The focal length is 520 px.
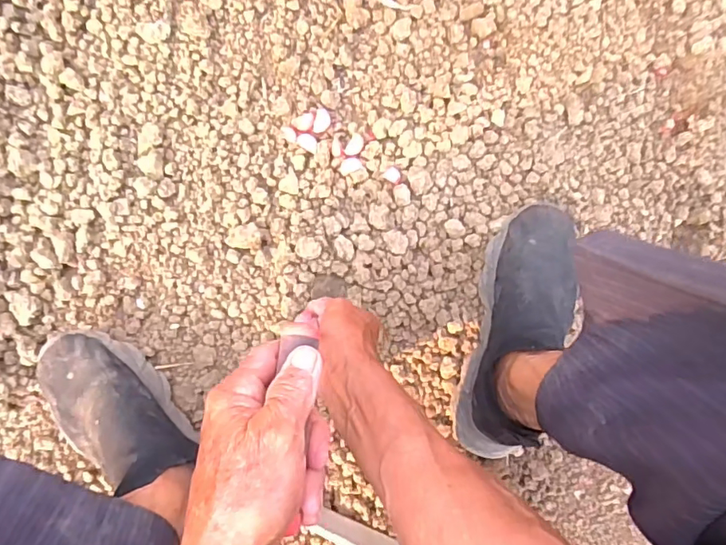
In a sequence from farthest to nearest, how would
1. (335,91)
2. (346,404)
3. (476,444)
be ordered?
(335,91) > (476,444) > (346,404)

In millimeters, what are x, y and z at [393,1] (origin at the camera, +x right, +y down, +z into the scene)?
(37, -328, 628)

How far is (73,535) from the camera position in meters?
0.39

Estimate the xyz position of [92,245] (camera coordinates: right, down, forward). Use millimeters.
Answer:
(-301, -30, 579)

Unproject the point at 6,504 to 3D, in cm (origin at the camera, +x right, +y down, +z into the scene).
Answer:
(-24.3, 15.8, 35.7)

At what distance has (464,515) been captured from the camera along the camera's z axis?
0.31 metres

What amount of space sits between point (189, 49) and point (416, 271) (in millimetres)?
371

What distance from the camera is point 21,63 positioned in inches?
22.85

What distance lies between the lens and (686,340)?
0.34 metres

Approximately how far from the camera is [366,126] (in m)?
0.62

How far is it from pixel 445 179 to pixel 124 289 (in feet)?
1.28

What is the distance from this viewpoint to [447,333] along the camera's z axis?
24.08 inches

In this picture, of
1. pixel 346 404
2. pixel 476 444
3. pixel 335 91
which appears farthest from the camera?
pixel 335 91

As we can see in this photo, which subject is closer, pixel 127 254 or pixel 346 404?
pixel 346 404

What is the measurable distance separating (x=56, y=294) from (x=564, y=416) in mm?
531

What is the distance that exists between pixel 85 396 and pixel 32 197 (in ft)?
0.75

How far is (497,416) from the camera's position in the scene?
0.52 metres

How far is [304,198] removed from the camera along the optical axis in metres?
0.61

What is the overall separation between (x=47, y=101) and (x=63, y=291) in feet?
0.71

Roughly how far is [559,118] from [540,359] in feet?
1.05

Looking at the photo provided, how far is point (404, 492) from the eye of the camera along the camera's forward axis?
0.34 meters

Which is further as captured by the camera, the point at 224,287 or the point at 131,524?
the point at 224,287
